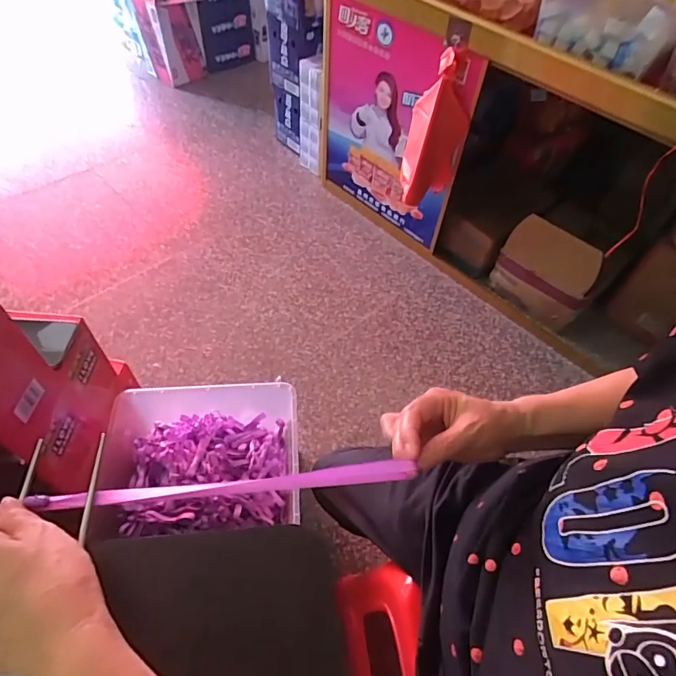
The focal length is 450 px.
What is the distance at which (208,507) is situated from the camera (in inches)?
27.93

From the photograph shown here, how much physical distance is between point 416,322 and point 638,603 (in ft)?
4.19

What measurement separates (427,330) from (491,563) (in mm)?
1135

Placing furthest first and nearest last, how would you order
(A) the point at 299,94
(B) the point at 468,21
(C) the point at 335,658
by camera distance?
1. (A) the point at 299,94
2. (B) the point at 468,21
3. (C) the point at 335,658

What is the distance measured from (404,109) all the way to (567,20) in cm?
50.6

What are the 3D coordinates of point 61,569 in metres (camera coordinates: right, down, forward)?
(-0.158, 0.132, 0.263)

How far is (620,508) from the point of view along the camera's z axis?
0.26 m

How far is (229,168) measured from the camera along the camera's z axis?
201.0 cm

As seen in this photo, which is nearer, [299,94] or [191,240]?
[191,240]

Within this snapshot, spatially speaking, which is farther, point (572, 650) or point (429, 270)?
point (429, 270)

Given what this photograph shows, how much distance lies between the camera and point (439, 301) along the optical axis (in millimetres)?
1569

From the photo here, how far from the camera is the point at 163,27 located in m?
2.33

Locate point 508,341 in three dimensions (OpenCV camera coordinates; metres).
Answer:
(0.563, 0.012, 1.489)

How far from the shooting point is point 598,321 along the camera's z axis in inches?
62.26

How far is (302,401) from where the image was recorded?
50.32 inches

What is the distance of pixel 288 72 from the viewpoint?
1868mm

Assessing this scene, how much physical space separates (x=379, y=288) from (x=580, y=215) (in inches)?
30.80

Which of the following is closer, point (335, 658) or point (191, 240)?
point (335, 658)

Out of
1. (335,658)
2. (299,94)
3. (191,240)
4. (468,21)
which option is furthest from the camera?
(299,94)

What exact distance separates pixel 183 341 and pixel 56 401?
2.543 ft

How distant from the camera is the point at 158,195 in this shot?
183.2 centimetres

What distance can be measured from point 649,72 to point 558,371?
0.82 meters

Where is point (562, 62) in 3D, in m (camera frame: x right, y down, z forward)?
(0.518, -0.634, 1.036)
